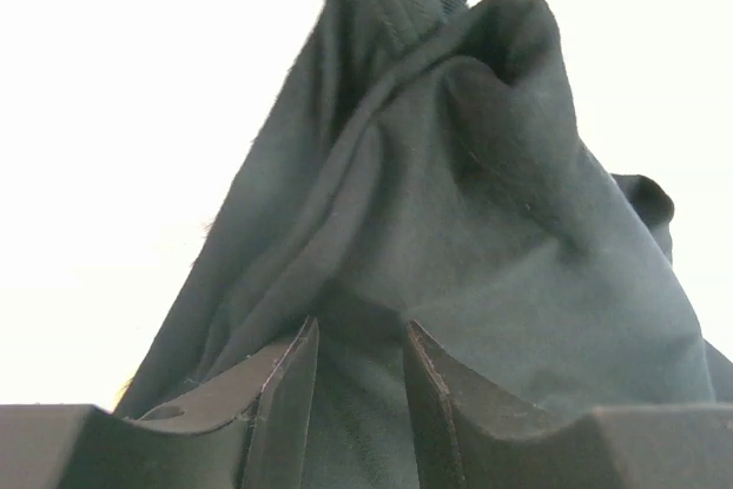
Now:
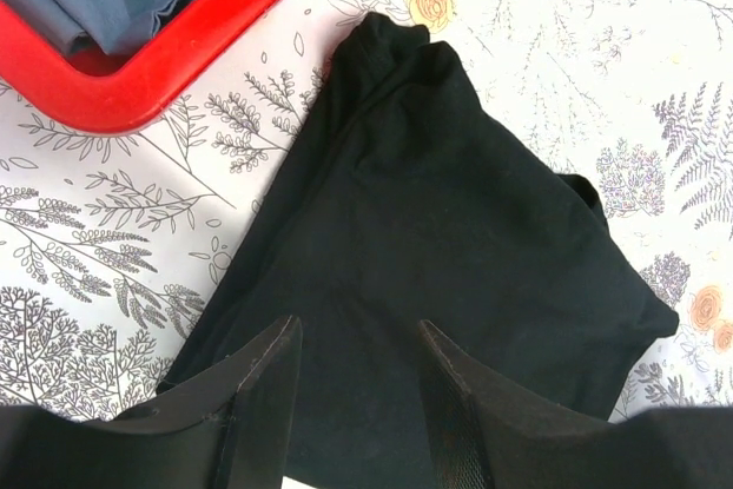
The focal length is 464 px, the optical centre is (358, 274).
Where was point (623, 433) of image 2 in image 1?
on the gripper
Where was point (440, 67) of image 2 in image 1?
moved
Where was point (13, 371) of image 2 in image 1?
out of view
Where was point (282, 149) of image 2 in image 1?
out of view
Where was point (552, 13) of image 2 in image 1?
out of view
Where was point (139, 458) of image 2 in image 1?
on the gripper
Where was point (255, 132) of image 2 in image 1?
out of view
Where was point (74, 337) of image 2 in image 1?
out of view
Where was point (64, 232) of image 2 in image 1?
out of view
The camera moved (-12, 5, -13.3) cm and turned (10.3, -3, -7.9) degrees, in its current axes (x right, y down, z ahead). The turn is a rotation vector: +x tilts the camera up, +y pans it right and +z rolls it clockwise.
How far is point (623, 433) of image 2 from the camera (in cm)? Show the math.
Same point in image 1: it moves with the camera, so can't triangulate
Depth by eye ≈ 3.8 cm
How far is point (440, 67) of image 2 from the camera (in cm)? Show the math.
Same point in image 1: it moved, so can't triangulate
Depth by eye ≈ 22.7 cm
